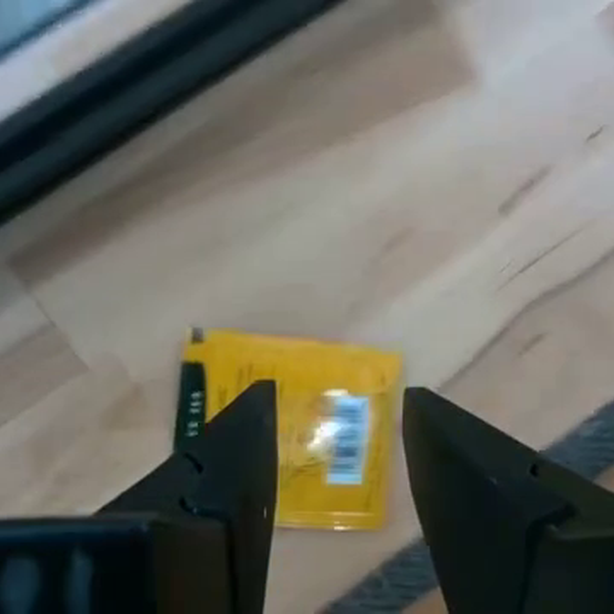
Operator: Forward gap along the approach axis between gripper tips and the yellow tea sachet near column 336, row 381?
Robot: 74 millimeters
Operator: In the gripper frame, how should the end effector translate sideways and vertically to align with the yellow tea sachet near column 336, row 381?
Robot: right: 3 millimeters and down: 32 millimeters
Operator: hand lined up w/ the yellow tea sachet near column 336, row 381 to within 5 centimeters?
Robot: yes
